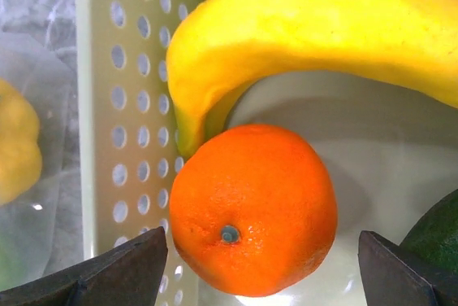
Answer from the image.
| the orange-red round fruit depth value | 13.0 cm |
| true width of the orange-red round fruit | 6.8 cm |
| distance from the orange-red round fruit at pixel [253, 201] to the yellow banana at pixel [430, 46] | 7.7 cm |
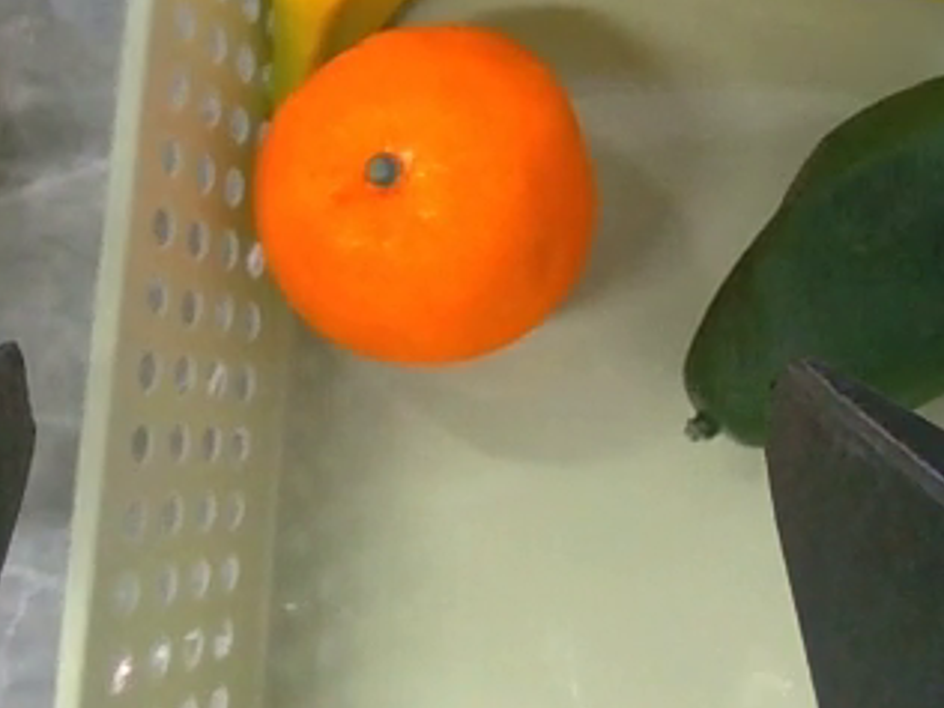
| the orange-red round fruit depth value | 25.8 cm |
